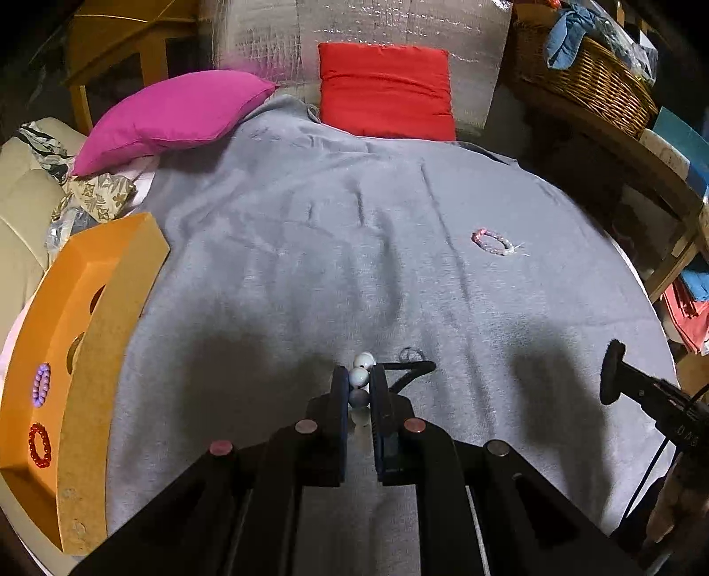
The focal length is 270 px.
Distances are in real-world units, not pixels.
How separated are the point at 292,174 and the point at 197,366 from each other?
1.090ft

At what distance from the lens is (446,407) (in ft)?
0.619

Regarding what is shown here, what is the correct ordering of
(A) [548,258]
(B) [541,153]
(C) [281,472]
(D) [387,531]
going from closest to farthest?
(C) [281,472] → (D) [387,531] → (A) [548,258] → (B) [541,153]

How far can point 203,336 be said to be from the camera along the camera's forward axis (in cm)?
21.7

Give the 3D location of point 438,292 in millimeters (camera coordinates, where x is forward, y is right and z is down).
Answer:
(255, 82, -12)

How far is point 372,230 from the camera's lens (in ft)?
1.015

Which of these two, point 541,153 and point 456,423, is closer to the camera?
point 456,423

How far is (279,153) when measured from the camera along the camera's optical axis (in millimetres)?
428

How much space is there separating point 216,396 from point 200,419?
0.024 m

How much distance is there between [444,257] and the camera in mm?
285

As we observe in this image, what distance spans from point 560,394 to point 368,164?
439mm

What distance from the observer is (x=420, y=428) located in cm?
7.2

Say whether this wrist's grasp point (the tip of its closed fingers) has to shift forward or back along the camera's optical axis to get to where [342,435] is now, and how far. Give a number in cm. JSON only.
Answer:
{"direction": "back", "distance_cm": 5.8}

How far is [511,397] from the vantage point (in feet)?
0.628

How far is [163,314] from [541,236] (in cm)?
50.5

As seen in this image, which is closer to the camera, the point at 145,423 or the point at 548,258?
the point at 145,423

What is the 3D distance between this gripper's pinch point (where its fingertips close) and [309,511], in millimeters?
109

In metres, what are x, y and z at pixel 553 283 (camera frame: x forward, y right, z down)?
(0.278, 0.254, -0.027)

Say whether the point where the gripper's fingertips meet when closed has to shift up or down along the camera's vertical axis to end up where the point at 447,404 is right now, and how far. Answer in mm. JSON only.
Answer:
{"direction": "down", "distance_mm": 41}

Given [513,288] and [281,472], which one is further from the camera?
[513,288]

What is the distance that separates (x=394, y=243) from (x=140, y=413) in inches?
11.94

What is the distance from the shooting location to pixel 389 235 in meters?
0.303

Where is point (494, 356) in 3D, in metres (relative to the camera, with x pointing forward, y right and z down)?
(0.215, 0.124, 0.045)

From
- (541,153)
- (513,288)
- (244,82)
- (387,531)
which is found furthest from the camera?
(541,153)

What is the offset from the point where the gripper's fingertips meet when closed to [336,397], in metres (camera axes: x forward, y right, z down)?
(-0.039, -0.006, -0.002)

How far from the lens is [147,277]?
0.234 meters

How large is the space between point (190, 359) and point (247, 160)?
381 millimetres
